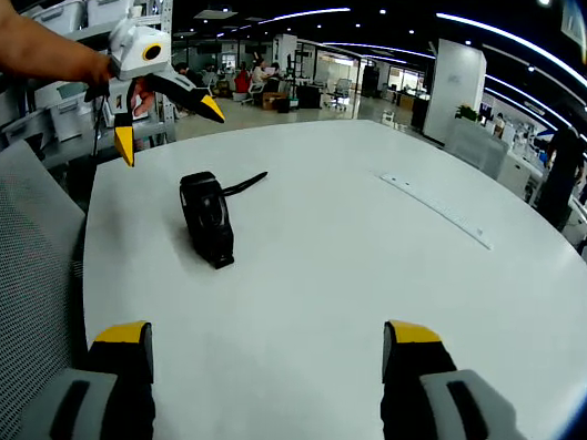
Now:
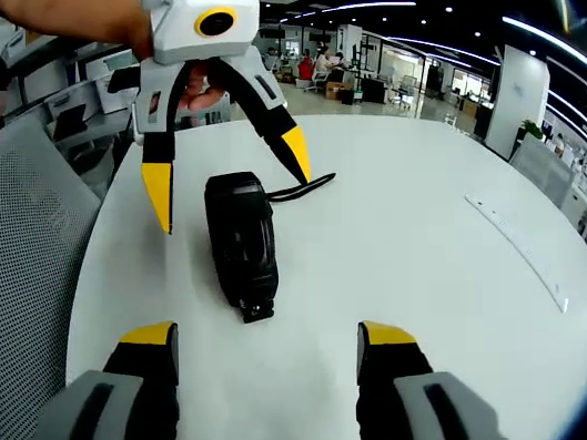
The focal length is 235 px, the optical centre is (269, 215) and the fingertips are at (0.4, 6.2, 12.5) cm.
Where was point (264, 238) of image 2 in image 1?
[221, 208]
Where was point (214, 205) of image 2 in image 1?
[188, 190]
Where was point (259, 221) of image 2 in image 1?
[217, 197]
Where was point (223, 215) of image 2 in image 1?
[196, 195]
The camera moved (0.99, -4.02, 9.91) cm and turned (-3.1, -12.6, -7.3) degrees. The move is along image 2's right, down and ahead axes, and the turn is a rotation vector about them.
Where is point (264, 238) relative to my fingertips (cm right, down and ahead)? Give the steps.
Same point in image 1: (221, 208)
Lens distortion: small
Without the rotation = (221, 208) rotated by (3.1, 12.6, 7.3) degrees = (275, 193)
Disparity in y = 193 - 238 = -45 px
Pixels from centre = 193 - 215 = -22 px
Depth = (focal length * move down - pixels from centre * move ahead) / disparity = (235 * (-4.02) - (-22) * 9.91) / (-45) = (-944.7 - (-218.02)) / (-45) = -726.68 / (-45) = 16.1 cm
Right of the camera = (x - centre x) * depth / focal length = (264 - 269) * 16.1 / 235 = -0.3 cm
Down from the camera = (y - centre y) * depth / focal length = (238 - 215) * 16.1 / 235 = 1.6 cm
Offset = (right, down, depth) - fingertips = (-0.3, 1.6, 16.1) - (0.4, 6.2, 12.5) = (-0.7, -4.6, 3.6) cm
Between the fingers? no
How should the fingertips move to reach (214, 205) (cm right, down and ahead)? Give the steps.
Same point in image 1: (188, 190)
Lens distortion: too large to triangulate
Depth by eye ≈ 15.5 cm
Right of the camera = (x - centre x) * depth / focal length = (214 - 269) * 15.5 / 235 = -3.6 cm
Down from the camera = (y - centre y) * depth / focal length = (205 - 215) * 15.5 / 235 = -0.7 cm
Offset = (right, down, depth) - fingertips = (-3.6, -0.7, 15.5) - (0.4, 6.2, 12.5) = (-4.0, -6.9, 3.0) cm
Between the fingers? no
